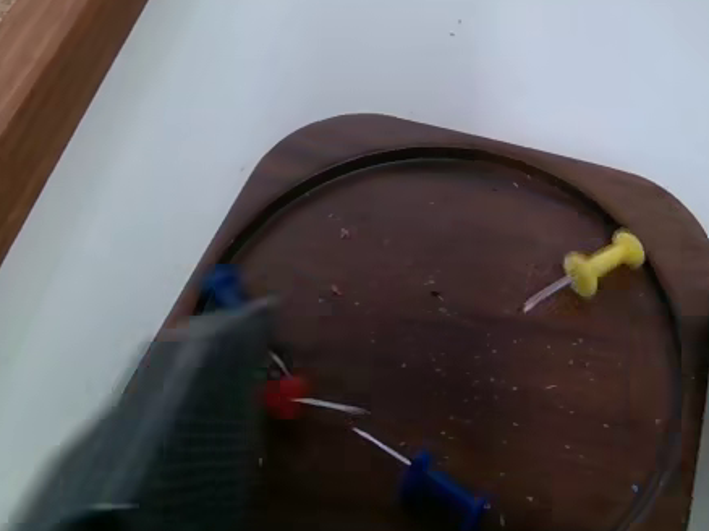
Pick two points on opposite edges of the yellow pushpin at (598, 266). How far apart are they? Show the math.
True size ≈ 2.1 cm
Edge pixels: (528, 299), (641, 246)
Apparent size = √((641 - 528)² + (299 - 246)²) = 125 px
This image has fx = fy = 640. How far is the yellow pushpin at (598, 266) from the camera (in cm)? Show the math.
Depth = focal length · true size / apparent size = 640 · 2.1 / 125 = 10.8 cm
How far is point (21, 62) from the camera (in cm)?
13.5
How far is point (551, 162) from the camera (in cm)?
12.1
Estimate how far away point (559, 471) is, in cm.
9.4
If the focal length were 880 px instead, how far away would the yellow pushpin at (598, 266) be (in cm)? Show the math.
Depth = focal length · true size / apparent size = 880 · 2.1 / 125 = 14.8 cm
